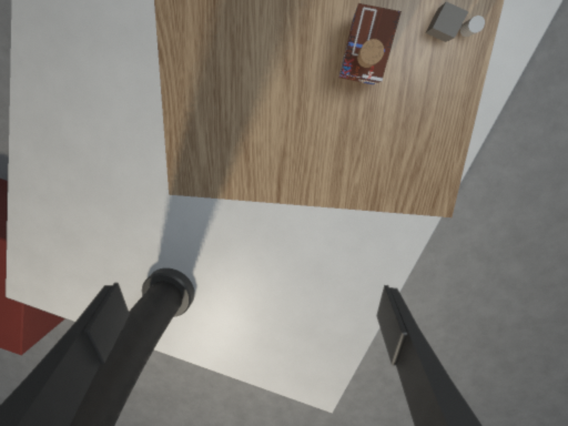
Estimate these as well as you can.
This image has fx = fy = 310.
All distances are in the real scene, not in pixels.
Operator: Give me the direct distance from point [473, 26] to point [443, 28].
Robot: 3.5 centimetres
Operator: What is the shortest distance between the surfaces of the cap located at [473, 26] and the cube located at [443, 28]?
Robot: 0.7 centimetres
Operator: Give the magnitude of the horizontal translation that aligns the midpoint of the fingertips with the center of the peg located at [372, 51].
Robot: 13.9 centimetres
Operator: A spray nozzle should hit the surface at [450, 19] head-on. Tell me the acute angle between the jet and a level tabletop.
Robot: 90°
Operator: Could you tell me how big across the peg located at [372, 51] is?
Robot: 2.3 centimetres
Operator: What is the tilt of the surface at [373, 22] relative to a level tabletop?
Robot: 0°
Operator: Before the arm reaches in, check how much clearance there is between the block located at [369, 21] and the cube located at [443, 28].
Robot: 4.6 centimetres
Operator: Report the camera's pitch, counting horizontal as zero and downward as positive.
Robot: 70°
